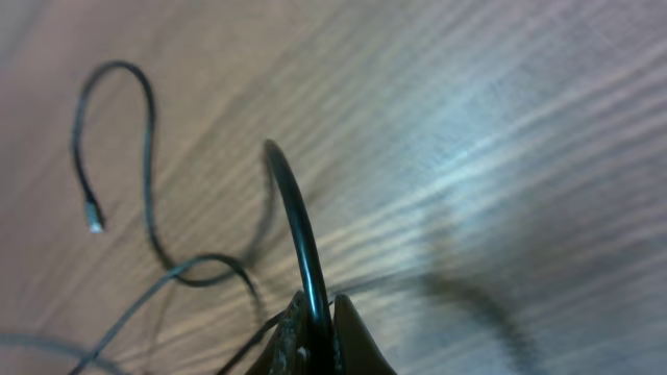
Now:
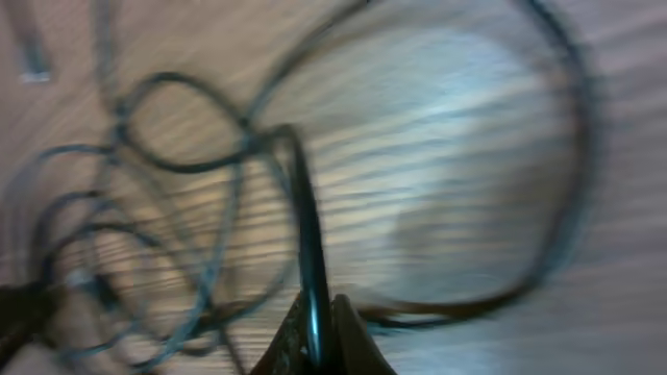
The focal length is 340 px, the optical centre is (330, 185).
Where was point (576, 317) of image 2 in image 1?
[544, 347]
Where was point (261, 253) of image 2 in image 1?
hidden
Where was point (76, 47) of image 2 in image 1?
[127, 201]
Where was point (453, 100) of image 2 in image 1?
[408, 197]
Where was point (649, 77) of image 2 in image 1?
[529, 162]
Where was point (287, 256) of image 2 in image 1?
hidden
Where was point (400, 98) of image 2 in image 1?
[371, 202]
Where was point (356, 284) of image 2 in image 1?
hidden
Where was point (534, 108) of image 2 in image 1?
[463, 194]
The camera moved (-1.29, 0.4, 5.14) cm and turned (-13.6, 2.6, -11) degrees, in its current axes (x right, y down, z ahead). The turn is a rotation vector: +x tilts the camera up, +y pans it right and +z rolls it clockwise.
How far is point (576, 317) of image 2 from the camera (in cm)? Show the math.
Match in image 1: (544, 347)
Lens distortion: small
Corrected for the turn = (544, 347) rotated by (13.6, -2.6, 11) degrees = (482, 286)
Shift in x = 482 - 576 = -94 px
Pixels from centre = 482 - 330 = 152 px
Depth = (focal length * move right - pixels from centre * move ahead) / shift = (340 * (-1.29) - 152 * 5.14) / (-94) = (-438.6 - 781.28) / (-94) = -1219.88 / (-94) = 13.0 cm
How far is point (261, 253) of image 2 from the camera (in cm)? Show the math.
Match in image 1: hidden, so can't triangulate
Estimated depth: about 18.4 cm
